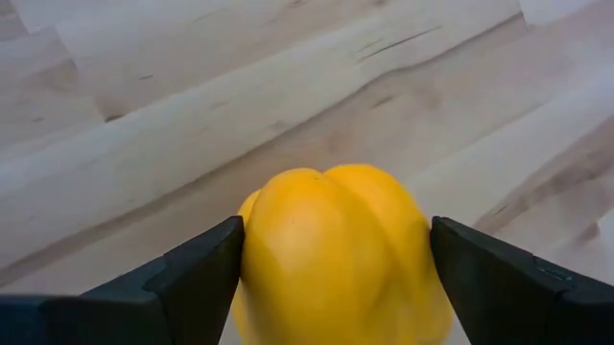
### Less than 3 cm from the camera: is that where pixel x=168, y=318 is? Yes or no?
No.

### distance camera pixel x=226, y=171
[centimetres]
Depth: 14.5 cm.

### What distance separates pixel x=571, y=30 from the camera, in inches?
Around 7.4 in.

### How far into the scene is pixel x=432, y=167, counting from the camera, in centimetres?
Somewhere near 17.0 cm.

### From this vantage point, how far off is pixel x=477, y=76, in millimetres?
Depth: 173 mm.

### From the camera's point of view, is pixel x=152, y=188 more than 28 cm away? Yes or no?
No.

